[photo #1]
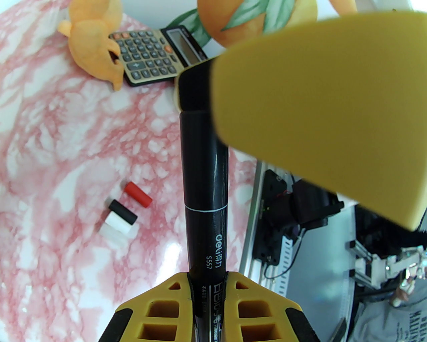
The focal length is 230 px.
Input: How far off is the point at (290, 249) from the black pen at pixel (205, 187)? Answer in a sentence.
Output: I get 0.441 m.
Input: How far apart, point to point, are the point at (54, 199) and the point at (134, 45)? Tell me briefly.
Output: Estimated: 0.307 m.
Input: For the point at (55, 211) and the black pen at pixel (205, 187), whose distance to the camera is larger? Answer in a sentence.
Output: The point at (55, 211) is the more distant one.
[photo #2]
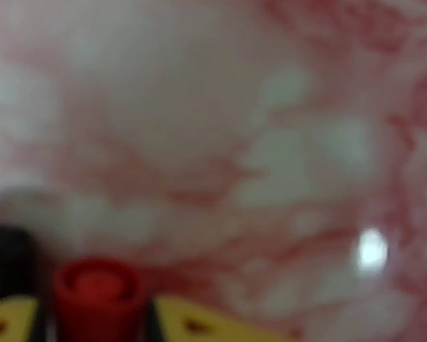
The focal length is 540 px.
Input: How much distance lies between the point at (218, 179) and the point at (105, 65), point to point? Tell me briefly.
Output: About 0.028 m apart.
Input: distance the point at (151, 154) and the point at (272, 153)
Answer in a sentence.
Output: I'd say 0.021 m.
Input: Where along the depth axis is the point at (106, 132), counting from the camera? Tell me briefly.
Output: Somewhere near 0.094 m.
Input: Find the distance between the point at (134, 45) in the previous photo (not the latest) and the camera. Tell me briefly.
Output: 0.357 m, roughly.
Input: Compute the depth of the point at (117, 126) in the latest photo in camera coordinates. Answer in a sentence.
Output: It's 0.094 m away.
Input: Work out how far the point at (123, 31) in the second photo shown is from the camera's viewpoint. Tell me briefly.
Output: Somewhere near 0.088 m.
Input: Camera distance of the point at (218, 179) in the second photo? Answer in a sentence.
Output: The point at (218, 179) in the second photo sits about 0.096 m away.
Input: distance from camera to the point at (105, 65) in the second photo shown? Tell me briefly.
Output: Around 0.090 m.
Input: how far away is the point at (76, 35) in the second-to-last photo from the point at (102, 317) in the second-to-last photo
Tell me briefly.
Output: About 0.397 m, straight-line.
